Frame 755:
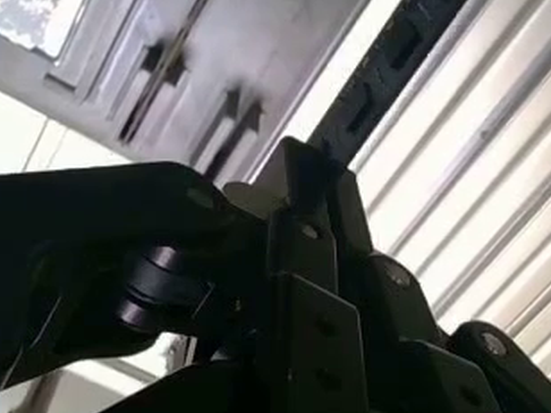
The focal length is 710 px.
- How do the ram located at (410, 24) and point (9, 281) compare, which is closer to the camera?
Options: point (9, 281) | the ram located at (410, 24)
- point (9, 281)
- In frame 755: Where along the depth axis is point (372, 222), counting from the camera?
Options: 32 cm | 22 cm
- 32 cm
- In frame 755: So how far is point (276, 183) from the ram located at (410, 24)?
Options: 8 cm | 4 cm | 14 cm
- 4 cm
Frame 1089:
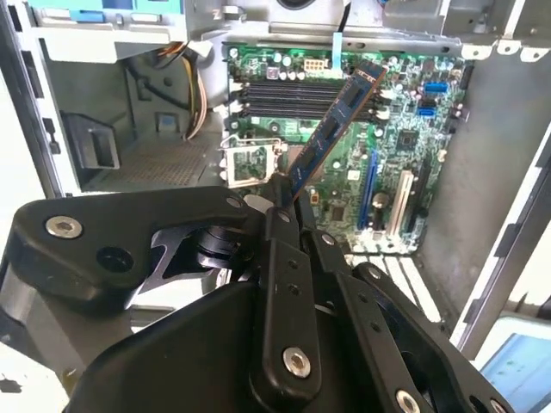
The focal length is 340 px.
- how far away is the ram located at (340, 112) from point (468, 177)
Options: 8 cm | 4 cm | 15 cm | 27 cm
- 27 cm
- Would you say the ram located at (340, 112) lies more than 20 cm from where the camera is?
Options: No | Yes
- No
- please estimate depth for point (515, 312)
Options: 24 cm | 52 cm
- 52 cm
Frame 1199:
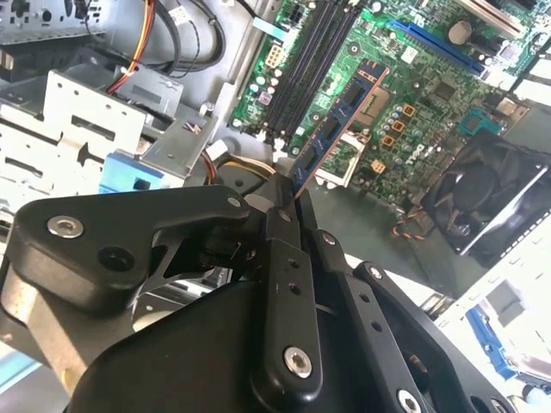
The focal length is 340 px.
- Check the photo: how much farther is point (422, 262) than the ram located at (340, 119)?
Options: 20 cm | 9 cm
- 20 cm
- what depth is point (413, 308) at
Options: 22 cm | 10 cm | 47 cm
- 10 cm
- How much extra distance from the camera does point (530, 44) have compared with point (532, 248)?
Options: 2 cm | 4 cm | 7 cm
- 7 cm
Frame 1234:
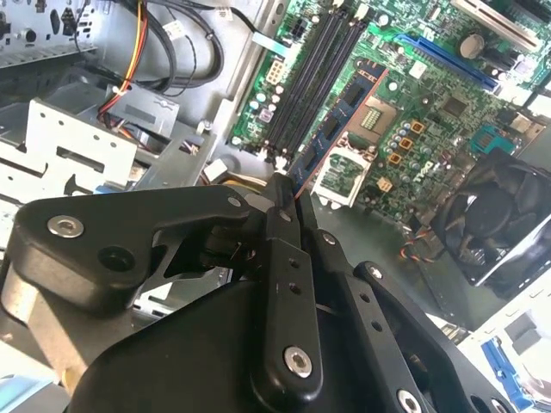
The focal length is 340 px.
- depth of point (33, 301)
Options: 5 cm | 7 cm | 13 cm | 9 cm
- 7 cm
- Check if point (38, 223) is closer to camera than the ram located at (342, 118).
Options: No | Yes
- Yes
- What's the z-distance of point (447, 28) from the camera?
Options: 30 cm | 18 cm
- 30 cm
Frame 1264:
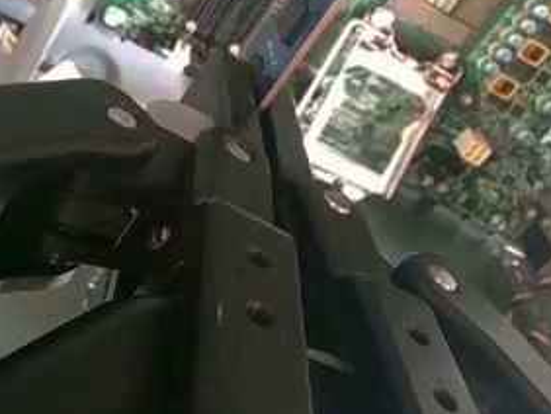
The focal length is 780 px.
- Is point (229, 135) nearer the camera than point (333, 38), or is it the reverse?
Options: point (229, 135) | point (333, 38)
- point (229, 135)
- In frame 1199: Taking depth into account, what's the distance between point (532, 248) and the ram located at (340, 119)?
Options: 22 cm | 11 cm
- 22 cm
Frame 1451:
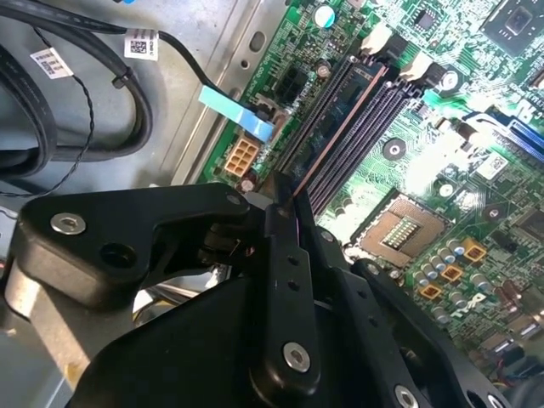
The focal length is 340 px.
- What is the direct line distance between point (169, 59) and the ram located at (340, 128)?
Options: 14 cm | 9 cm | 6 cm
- 9 cm
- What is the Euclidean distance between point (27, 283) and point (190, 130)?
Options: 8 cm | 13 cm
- 13 cm
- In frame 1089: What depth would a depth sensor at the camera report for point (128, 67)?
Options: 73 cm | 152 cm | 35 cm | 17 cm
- 35 cm
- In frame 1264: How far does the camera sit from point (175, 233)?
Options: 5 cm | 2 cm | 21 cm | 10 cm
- 10 cm
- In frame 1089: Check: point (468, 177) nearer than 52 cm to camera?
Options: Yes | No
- Yes
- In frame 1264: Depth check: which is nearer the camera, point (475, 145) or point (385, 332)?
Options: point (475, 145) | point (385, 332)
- point (385, 332)
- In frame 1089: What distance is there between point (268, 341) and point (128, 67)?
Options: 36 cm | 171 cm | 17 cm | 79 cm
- 36 cm
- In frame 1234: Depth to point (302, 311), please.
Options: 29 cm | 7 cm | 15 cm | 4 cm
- 7 cm
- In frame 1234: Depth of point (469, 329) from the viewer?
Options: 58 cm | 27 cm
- 27 cm
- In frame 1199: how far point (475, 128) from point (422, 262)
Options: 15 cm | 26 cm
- 15 cm
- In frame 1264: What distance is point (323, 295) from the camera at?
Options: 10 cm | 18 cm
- 10 cm
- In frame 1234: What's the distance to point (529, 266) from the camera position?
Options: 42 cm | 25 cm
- 25 cm
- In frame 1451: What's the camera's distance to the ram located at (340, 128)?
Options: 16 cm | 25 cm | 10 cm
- 16 cm
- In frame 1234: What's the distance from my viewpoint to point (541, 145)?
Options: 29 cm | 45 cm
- 29 cm
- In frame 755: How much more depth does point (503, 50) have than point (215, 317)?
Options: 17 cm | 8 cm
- 17 cm
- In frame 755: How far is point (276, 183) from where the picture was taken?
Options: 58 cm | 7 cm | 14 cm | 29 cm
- 14 cm
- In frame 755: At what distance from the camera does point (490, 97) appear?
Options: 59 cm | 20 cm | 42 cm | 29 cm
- 29 cm
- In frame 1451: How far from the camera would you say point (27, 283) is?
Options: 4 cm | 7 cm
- 7 cm
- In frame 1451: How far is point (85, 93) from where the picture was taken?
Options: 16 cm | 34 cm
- 16 cm
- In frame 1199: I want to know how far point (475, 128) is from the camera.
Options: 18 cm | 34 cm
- 34 cm
